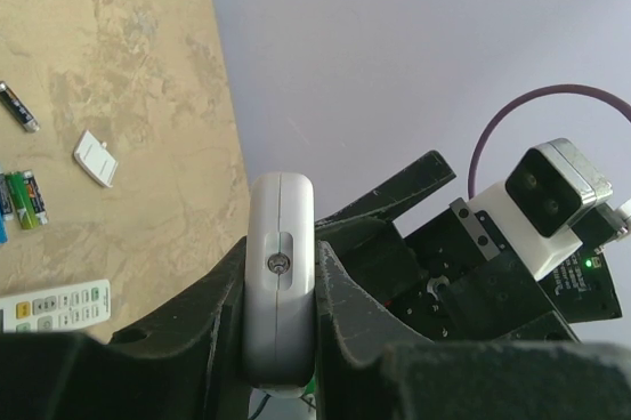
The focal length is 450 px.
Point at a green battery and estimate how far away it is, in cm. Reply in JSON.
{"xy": [19, 193], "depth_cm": 31.6}
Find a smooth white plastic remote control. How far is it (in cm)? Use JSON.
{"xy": [75, 306], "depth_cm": 34.1}
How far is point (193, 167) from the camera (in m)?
0.589
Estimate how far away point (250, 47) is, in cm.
75.4
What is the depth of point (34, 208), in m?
0.327
